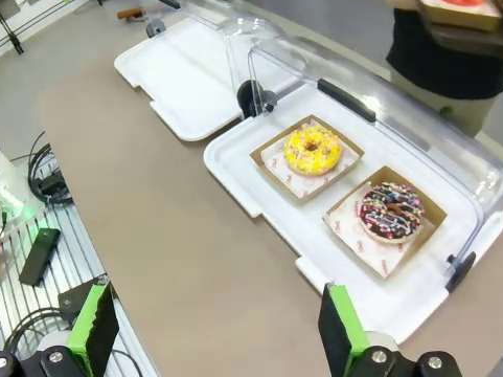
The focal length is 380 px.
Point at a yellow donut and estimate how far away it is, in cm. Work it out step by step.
Location: (313, 150)
Edge pixels: (284, 151), (341, 151)
Apparent size = 341 − 284 = 57 px
Actual size ≈ 9.4 cm
Distance from the camera = focal length × actual size ÷ apparent size = 380 × 9.4 ÷ 57 = 62.7 cm
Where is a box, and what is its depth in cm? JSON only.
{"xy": [382, 257], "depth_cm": 47.8}
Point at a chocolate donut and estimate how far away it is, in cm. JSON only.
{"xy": [391, 209], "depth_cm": 48.4}
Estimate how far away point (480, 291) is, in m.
0.408
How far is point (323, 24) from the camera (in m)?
2.431
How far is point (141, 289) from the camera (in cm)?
56.8
